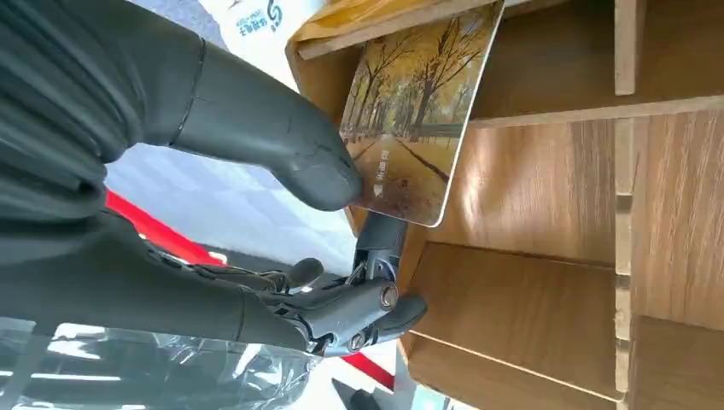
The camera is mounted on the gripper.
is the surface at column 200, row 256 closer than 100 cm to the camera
Yes
